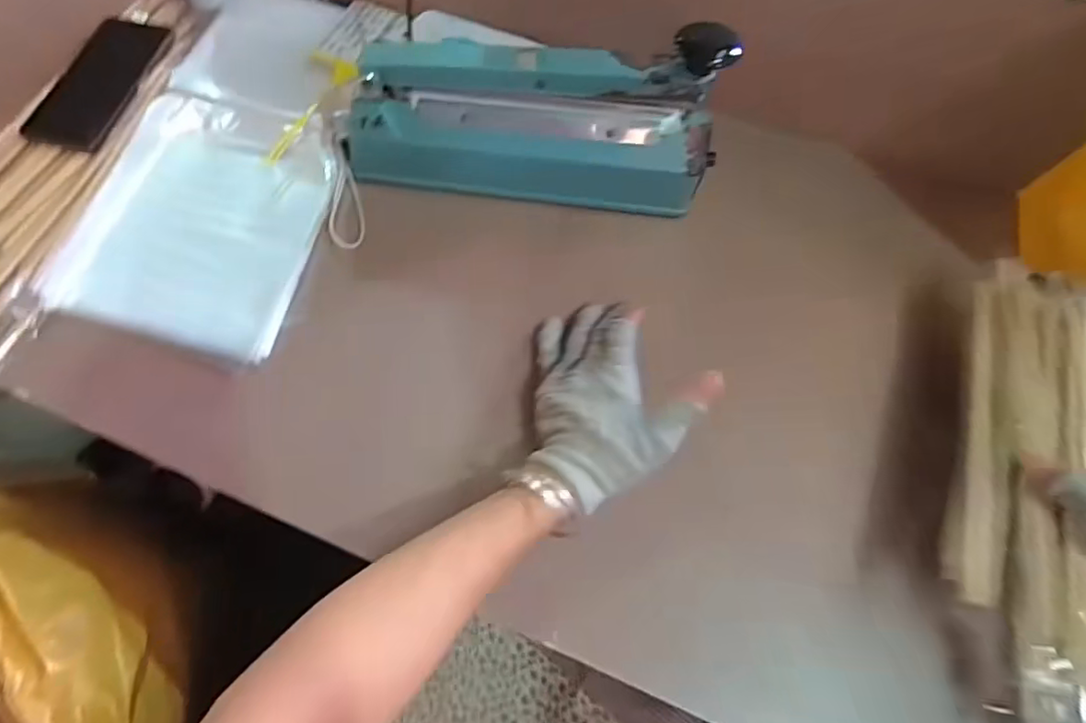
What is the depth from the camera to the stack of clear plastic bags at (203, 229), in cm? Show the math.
Edges: (229, 103), (150, 338)
Physical size parallel to the image plane ≈ 21.9 cm
Size in the image = √((229 − 150)² + (338 − 103)²) = 248 px
Focal length ≈ 590 px
Distance from the camera = focal length × physical size ÷ size in the image = 590 × 21.9 ÷ 248 = 52.1 cm
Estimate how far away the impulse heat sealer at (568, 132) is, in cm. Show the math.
Edges: (361, 85), (711, 122)
Physical size parallel to the image plane ≈ 29.0 cm
Size in the image = √((711 − 361)² + (122 − 85)²) = 352 px
Distance from the camera = focal length × physical size ÷ size in the image = 590 × 29.0 ÷ 352 = 48.6 cm
